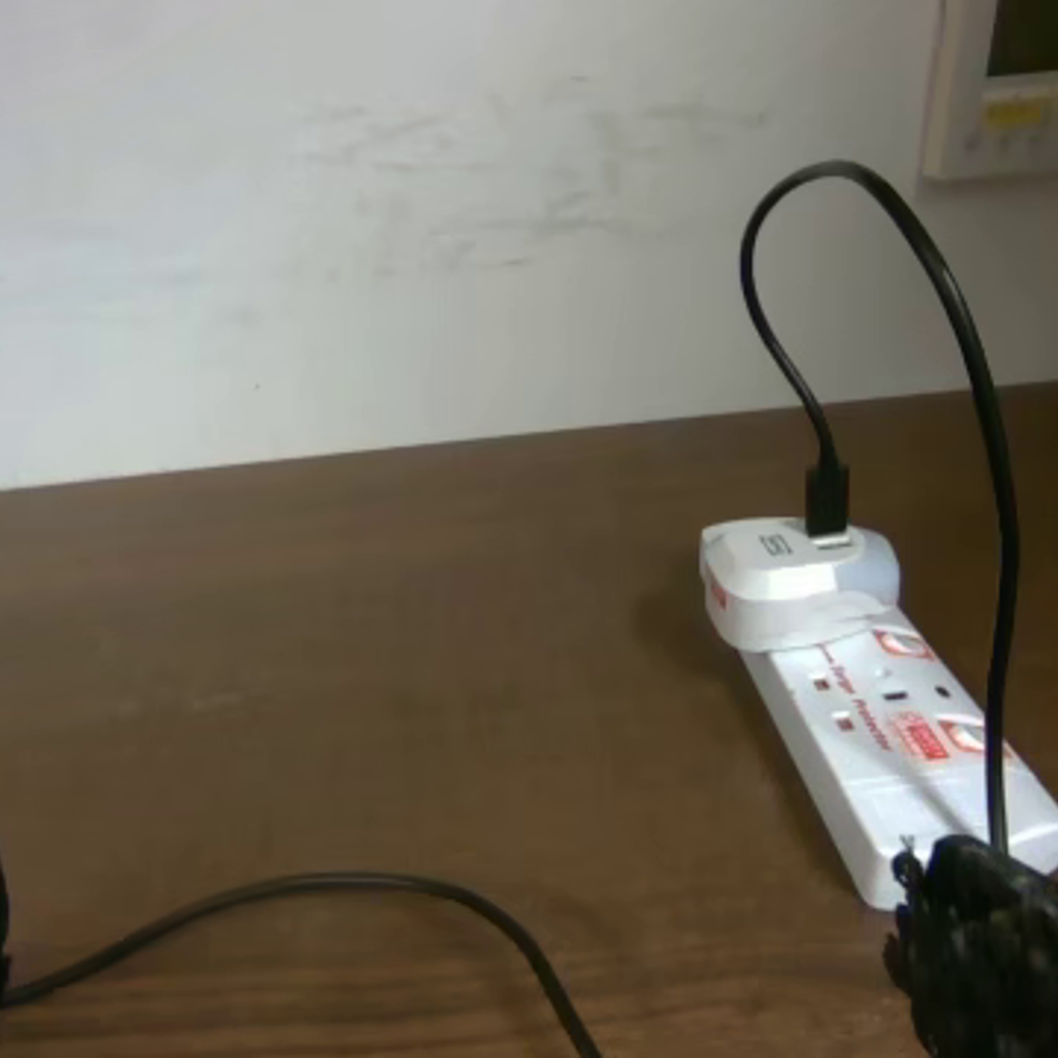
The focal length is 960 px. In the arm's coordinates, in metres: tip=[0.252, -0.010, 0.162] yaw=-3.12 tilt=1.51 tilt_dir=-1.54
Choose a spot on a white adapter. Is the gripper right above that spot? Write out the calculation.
White adapter: pixel (877, 718)
Going straight down, the gripper lands: below the picture
Gap right in the picture ~ 0.126 m
Gap up in the picture ~ 0.191 m
Picture right, in the arm's axes = (cos(yaw), sin(yaw)) = (cos(-3.12), sin(-3.12)) = (-1.000, -0.022)
Picture up, in the arm's axes = (-sin(yaw), cos(yaw)) = (0.022, -1.000)
Move = gap right * picture right + gap up * picture up = 0.126 * (-1.000, -0.022) + 0.191 * (0.022, -1.000) = (-0.122, -0.194) m
Target = tip + move = (0.252, -0.010) + (-0.122, -0.194) = (0.130, -0.204) m
Distance to move = sqrt((-0.122)**2 + (-0.194)**2) = 0.229 m
Lined up (within 0.02 m)? 0.229 >= 0.02, so no
